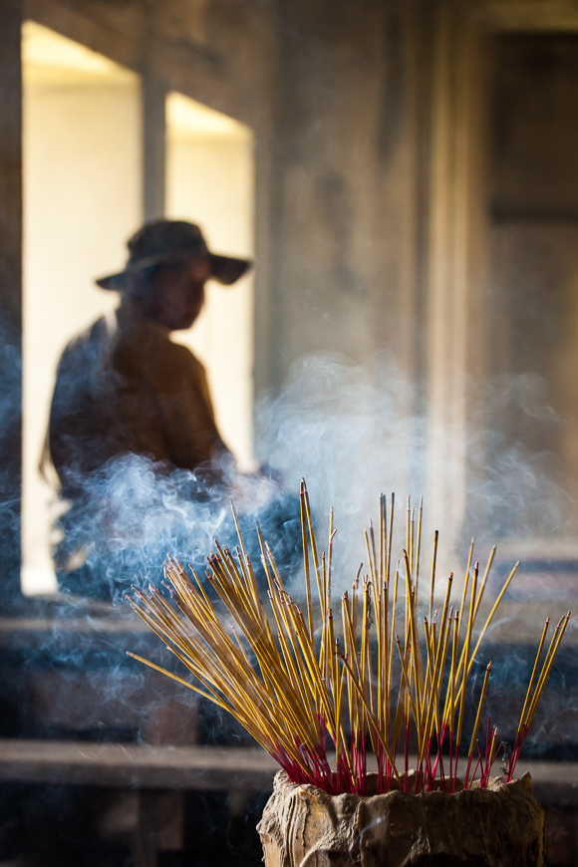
| sensor-to-silhouetted man near (139,378) distance | 2.66m |
| the wide-brimmed hat near (173,249) depth value | 2.66m |
